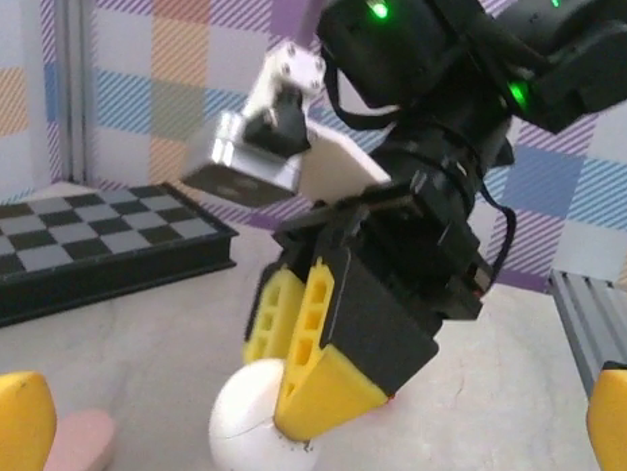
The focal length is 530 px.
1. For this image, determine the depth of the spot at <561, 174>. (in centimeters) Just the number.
68.5
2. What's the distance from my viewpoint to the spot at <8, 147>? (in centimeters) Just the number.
71.2
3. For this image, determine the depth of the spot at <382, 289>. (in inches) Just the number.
8.0
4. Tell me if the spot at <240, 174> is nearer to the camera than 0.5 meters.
Yes.
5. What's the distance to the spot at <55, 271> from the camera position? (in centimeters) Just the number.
48.7
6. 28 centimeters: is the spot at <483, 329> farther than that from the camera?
Yes.
